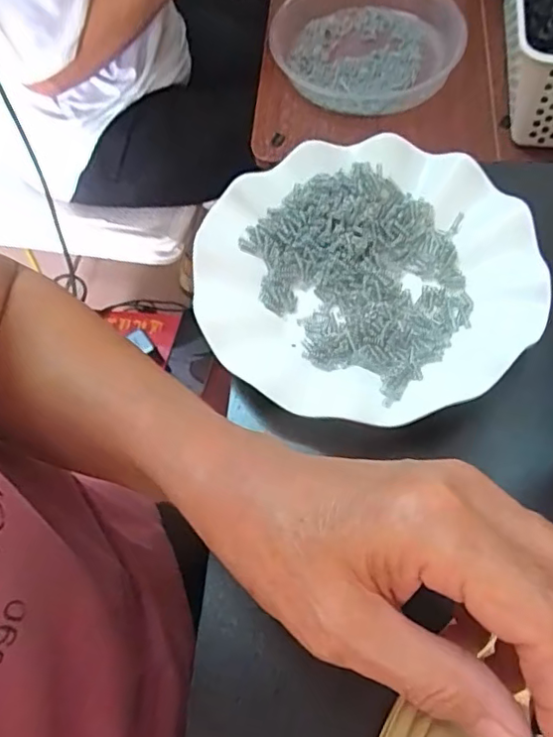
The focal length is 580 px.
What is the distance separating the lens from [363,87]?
0.761 m

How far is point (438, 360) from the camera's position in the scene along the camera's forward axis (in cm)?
29.2

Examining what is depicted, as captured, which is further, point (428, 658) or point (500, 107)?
point (500, 107)

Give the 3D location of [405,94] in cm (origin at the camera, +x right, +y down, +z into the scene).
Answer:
(15.8, -31.2, 70.1)

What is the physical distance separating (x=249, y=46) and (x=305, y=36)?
0.224 meters

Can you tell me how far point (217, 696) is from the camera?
385mm

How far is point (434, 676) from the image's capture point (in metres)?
0.147

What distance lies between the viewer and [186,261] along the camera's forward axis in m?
1.118

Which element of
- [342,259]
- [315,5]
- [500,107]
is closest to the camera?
[342,259]

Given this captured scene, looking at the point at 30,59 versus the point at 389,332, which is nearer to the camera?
the point at 389,332

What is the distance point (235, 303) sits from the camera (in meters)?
0.325

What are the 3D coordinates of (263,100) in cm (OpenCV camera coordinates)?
(-0.5, -32.5, 77.5)

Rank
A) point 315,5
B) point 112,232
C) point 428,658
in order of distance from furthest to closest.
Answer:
point 112,232, point 315,5, point 428,658

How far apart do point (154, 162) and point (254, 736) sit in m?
0.801

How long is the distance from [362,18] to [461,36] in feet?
0.474

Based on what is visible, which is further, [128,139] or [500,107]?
[128,139]

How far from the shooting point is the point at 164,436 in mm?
225

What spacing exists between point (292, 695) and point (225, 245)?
0.299 meters

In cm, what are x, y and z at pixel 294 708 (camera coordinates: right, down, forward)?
(1.4, 23.7, 37.4)

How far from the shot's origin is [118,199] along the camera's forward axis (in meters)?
0.924

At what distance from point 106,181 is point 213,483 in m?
0.801

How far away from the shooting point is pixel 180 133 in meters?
0.942

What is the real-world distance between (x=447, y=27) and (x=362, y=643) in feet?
2.729
